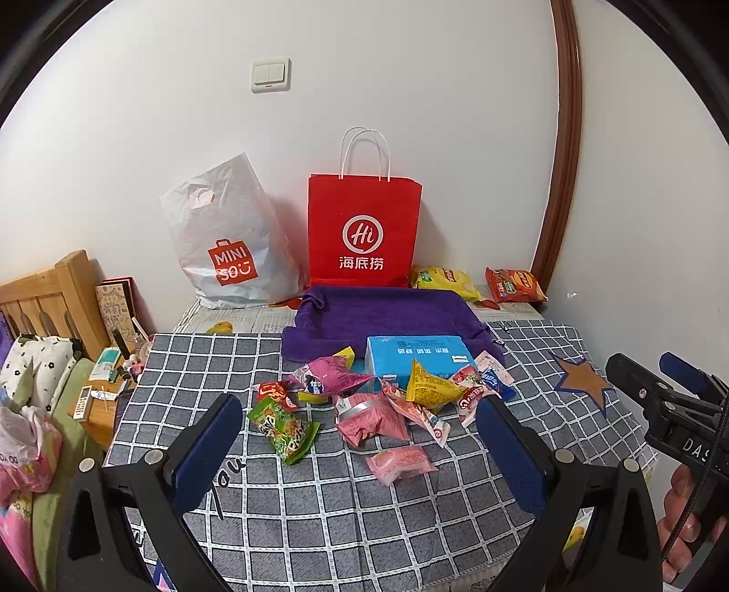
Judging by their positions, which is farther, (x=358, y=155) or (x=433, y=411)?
(x=358, y=155)

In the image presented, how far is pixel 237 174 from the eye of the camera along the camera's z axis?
411 millimetres

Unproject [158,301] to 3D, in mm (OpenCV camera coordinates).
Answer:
(-615, -46, 696)

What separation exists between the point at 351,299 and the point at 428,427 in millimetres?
359

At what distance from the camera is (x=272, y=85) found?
442 millimetres

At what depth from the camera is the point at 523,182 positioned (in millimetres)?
625

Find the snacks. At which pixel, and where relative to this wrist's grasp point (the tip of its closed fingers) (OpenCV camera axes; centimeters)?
[378, 401], offset (2.3, 6.7, 19.7)

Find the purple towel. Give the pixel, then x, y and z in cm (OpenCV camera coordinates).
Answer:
(387, 310), at (6.0, -1.4, 60.0)

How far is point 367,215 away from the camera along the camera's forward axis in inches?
21.37

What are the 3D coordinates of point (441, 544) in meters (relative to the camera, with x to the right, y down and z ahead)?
(0.085, 0.238, 0.213)

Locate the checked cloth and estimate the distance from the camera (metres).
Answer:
(319, 510), 0.244 metres

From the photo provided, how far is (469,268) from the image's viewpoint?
0.759 m

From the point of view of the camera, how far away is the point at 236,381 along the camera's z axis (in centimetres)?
39.6

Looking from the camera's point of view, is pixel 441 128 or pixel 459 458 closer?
pixel 459 458

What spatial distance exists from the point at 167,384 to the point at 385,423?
34.0cm

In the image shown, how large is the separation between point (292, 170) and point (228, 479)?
0.606 meters

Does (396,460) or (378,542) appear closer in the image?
(378,542)

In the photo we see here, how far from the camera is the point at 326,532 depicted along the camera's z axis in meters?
0.225

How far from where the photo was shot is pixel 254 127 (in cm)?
49.4

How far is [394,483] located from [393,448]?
0.053 m
